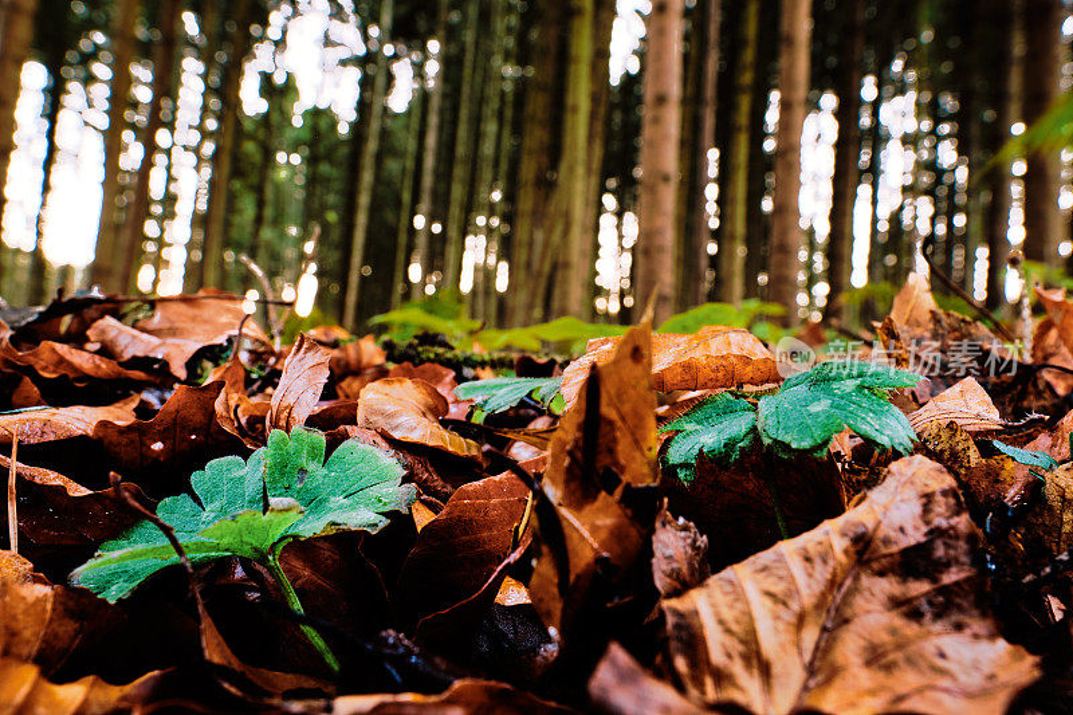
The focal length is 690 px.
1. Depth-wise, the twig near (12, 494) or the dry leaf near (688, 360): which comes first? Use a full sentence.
In this photo, of the twig near (12, 494) and the dry leaf near (688, 360), the one closer to the camera is the twig.
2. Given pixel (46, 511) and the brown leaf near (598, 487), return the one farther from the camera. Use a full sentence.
Seen from the camera, of pixel (46, 511) and the brown leaf near (598, 487) the further one is pixel (46, 511).
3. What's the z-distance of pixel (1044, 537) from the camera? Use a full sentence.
From the lens, pixel (1044, 537) is about 13.3 centimetres away.
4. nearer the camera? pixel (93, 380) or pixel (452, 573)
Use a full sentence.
When pixel (93, 380) and pixel (452, 573) are compared by distance to the camera, the closer is pixel (452, 573).
